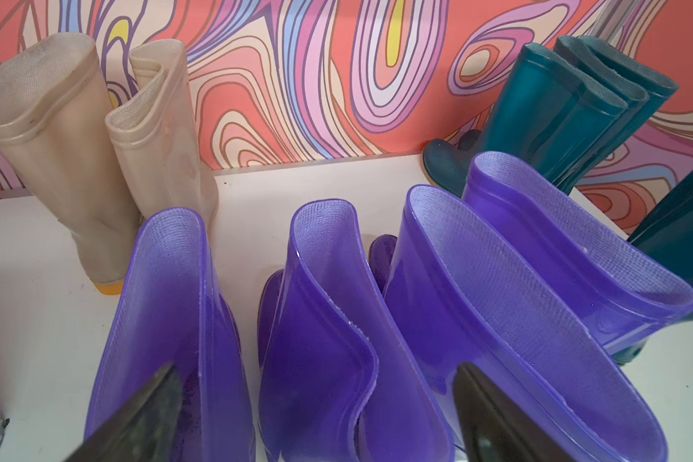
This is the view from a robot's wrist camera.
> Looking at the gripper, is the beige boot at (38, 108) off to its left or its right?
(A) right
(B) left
B
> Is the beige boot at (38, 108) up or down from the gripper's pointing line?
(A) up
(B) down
A
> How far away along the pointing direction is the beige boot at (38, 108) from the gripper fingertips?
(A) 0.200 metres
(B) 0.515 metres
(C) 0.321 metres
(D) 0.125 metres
A
